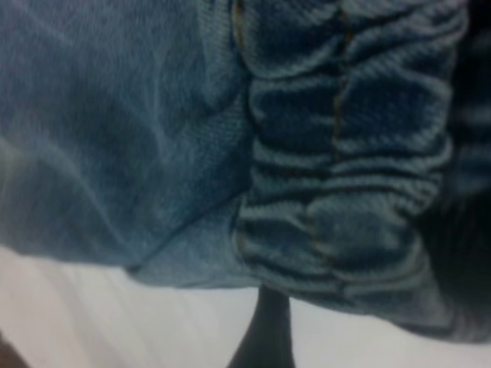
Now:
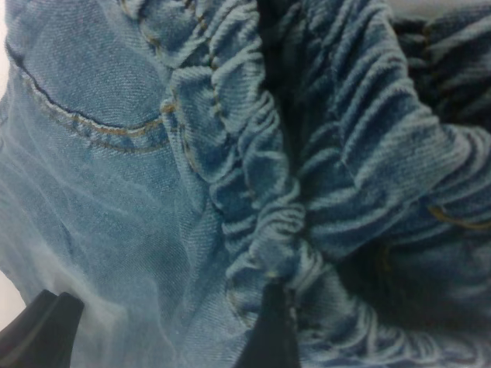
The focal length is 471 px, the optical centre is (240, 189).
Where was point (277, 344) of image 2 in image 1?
on the gripper
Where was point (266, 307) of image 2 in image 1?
on the gripper
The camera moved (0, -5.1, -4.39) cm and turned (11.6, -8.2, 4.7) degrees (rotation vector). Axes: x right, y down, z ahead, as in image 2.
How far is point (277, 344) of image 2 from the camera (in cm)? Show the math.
In image 1: it moves with the camera, so can't triangulate
Estimated depth ≈ 9.4 cm
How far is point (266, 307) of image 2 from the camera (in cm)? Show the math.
In image 1: it moves with the camera, so can't triangulate
Estimated depth ≈ 11.1 cm
